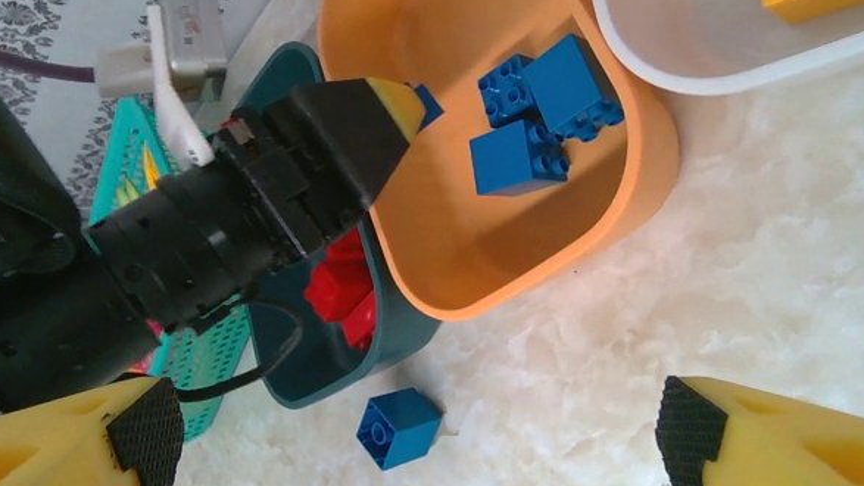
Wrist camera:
As seen from the camera, a string stretched from the blue brick @ (570, 86) to the gripper would run in which direction, left or right?
left
Is it false or true that the blue lego @ (399, 424) lies on the side of the blue brick @ (570, 86) opposite the right?
true
